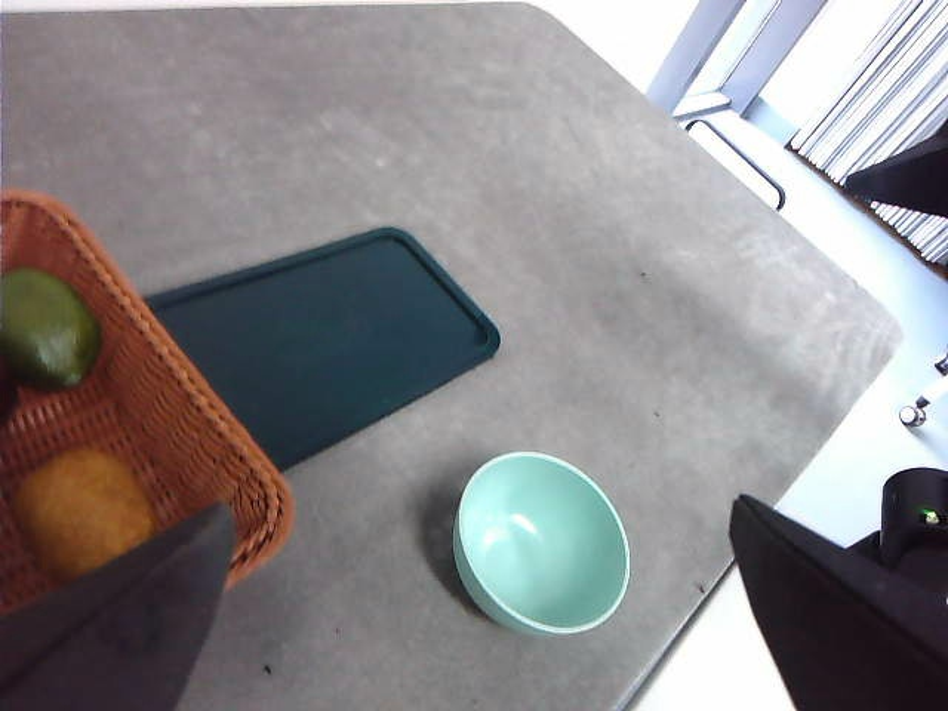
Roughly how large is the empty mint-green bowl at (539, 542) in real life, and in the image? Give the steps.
Physical size ≈ 12.2 cm
Edge pixels: (542, 454), (542, 634)
Size in the image = 634 - 454 = 180 px
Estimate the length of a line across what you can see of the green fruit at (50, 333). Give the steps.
Physical size ≈ 6.8 cm
Edge pixels: (50, 274), (50, 390)
Size in the image = 390 - 274 = 116 px
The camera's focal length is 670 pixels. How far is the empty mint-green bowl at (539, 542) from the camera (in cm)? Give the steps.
Distance = focal length * physical size / size in the image = 670 * 12.2 / 180 = 45.4 cm
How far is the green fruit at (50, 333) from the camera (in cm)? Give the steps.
Distance = focal length * physical size / size in the image = 670 * 6.8 / 116 = 39.3 cm
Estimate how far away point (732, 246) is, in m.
0.866
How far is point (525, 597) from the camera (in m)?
0.451
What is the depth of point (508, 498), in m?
0.473
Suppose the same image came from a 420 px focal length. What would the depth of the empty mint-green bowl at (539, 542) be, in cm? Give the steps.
Distance = focal length * physical size / size in the image = 420 * 12.2 / 180 = 28.5 cm
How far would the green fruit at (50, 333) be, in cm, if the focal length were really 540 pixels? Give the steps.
Distance = focal length * physical size / size in the image = 540 * 6.8 / 116 = 31.7 cm
